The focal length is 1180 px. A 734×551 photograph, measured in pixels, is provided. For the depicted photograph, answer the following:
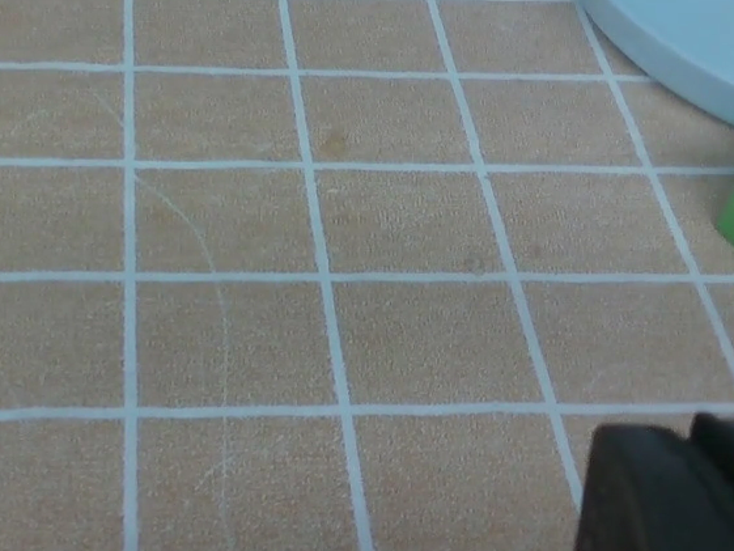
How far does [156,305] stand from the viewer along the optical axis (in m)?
0.28

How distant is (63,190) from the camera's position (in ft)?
0.97

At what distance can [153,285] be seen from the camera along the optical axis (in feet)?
0.92

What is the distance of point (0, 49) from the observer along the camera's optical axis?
32.8 centimetres

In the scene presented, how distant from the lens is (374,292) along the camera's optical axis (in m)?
0.29

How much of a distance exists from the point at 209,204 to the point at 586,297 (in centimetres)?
9.7

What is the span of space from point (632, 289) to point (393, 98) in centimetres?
8.7

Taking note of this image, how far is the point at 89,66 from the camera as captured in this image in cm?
33.0

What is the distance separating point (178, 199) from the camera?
0.30 meters

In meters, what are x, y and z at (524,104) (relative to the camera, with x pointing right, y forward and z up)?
(0.045, 0.351, 0.050)

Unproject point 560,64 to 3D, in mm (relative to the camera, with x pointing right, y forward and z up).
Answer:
(58, 366, 64)

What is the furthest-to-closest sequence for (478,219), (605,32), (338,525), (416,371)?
1. (605,32)
2. (478,219)
3. (416,371)
4. (338,525)

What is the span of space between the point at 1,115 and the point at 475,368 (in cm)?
14.2

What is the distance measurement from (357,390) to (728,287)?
0.10 metres

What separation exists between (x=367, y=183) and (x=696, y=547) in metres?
0.23

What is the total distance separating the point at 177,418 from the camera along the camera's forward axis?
25.8cm

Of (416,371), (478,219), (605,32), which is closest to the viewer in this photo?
(416,371)

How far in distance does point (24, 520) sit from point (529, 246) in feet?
0.48

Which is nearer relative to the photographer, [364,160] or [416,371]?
[416,371]

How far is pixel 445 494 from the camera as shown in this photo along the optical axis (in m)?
0.26

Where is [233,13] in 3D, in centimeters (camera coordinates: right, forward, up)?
(-4.1, 35.7, 8.0)

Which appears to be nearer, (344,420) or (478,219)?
(344,420)

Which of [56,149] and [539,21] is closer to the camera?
[56,149]
